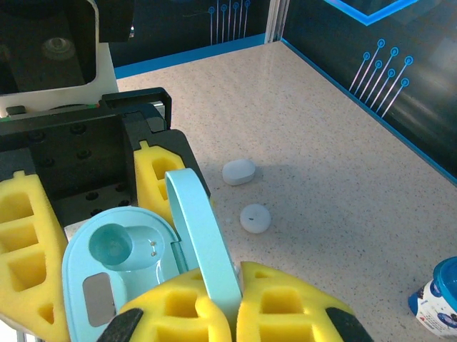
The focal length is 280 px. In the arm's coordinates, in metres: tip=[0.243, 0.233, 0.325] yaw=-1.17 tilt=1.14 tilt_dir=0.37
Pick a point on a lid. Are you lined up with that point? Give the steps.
Lid: at (203, 239)
Where the gripper would land if it went straight down: (233, 277)
Error right in the picture: about -0.010 m
Error up in the picture: about 0.000 m
Picture right, in the arm's axes = (cos(yaw), sin(yaw)) = (cos(-1.17), sin(-1.17)) = (0.390, -0.921)
Picture up, in the arm's axes = (-sin(yaw), cos(yaw)) = (0.921, 0.390)
Move = error right * picture right + error up * picture up = -0.010 * (0.390, -0.921) + 0.000 * (0.921, 0.390) = (-0.004, 0.009) m
Goal = tip + move = (0.243, 0.233) + (-0.004, 0.009) = (0.239, 0.242) m
Distance to move = sqrt((-0.004)^2 + 0.009^2) = 0.010 m
Lined up (within 0.02 m)? 0.010 < 0.02, so yes
